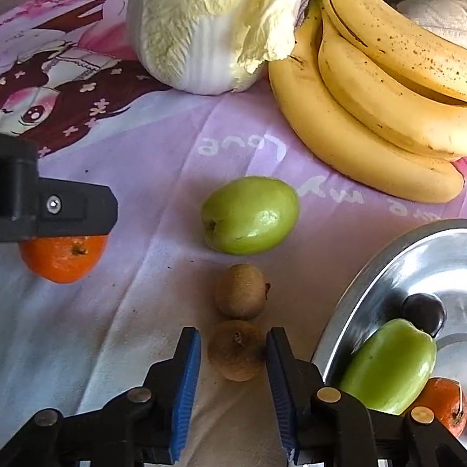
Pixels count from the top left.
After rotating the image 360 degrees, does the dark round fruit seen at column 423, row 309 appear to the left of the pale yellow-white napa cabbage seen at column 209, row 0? no
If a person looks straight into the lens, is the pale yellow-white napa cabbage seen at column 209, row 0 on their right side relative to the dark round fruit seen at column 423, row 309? yes
